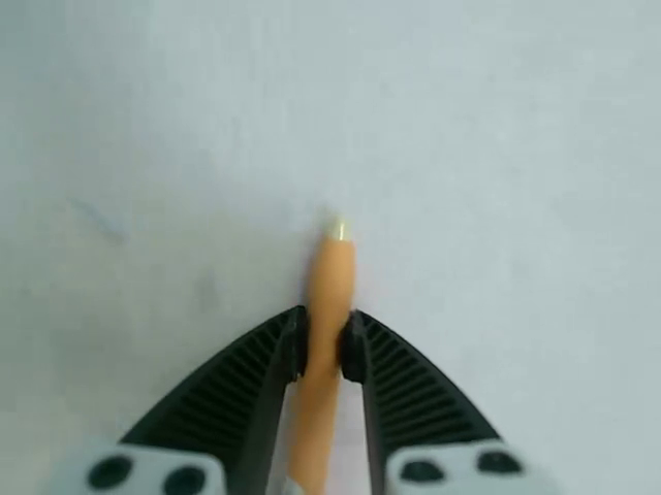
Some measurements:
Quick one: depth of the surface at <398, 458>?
7.8cm, roughly.
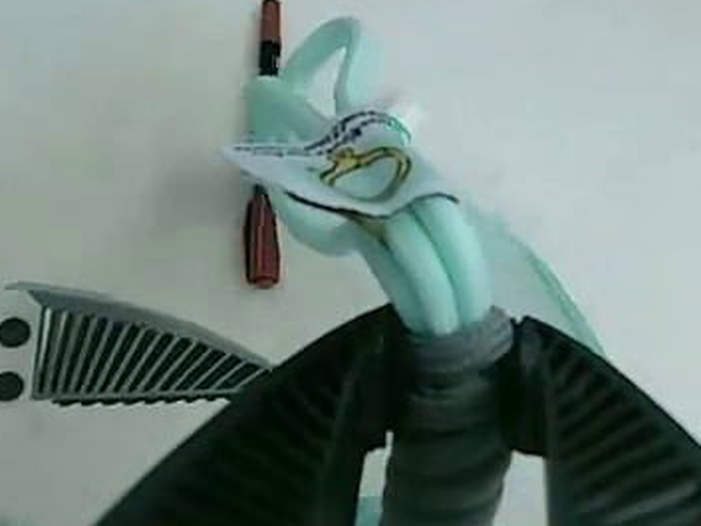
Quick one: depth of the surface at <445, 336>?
12.5cm, roughly.
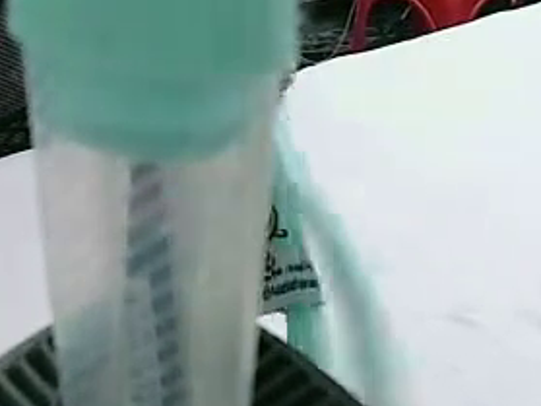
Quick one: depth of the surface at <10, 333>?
33.0cm, roughly.
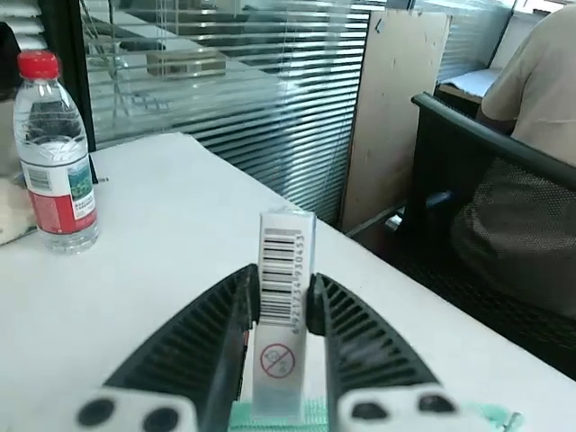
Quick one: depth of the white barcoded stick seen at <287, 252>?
13.7cm, roughly.
